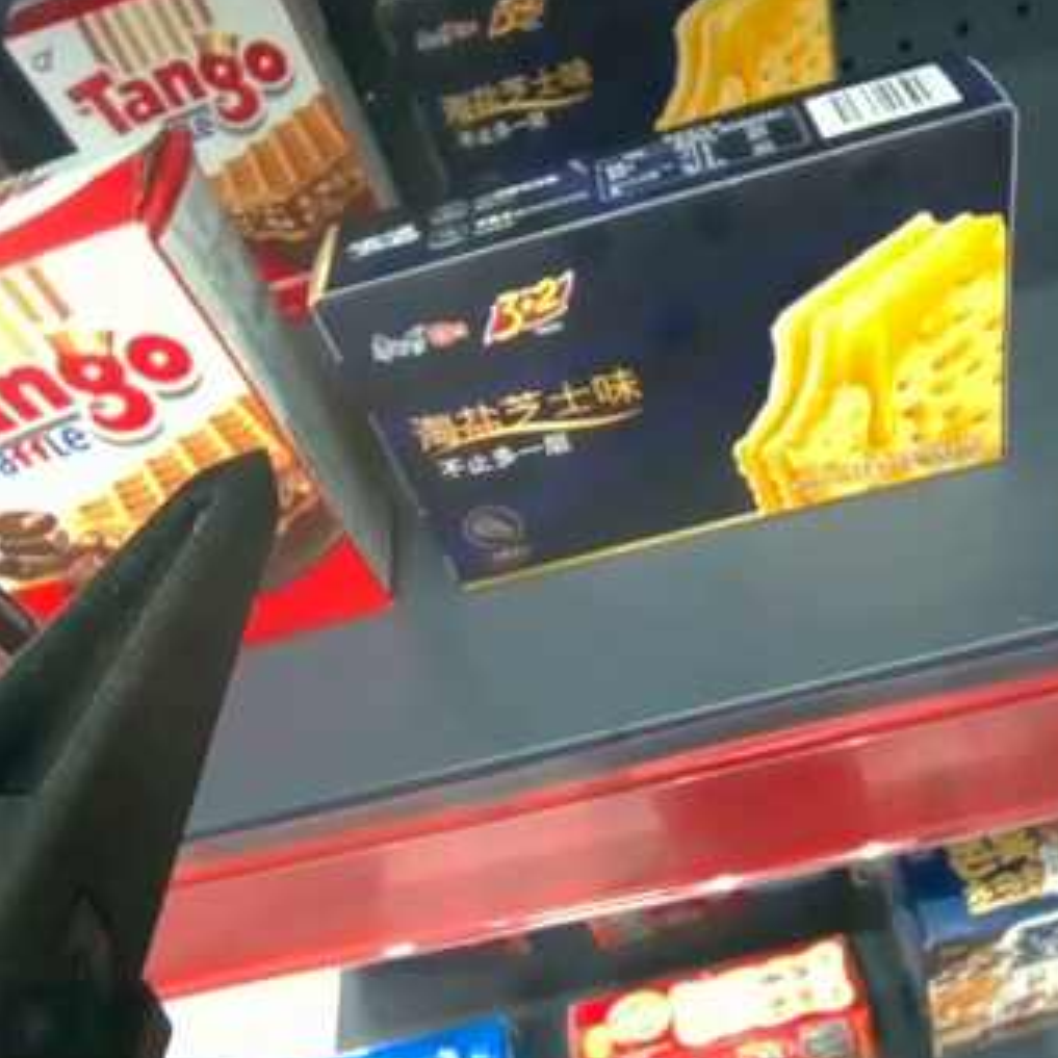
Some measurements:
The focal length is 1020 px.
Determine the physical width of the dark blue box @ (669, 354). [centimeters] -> Best guess: 10.5 centimeters.
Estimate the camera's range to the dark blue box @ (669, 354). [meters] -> Close to 0.251 meters.
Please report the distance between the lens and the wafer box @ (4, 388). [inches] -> 8.9 inches.
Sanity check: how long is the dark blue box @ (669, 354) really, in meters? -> 0.160 meters or so.
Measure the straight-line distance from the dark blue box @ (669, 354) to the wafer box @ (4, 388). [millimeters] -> Close to 154 millimeters.
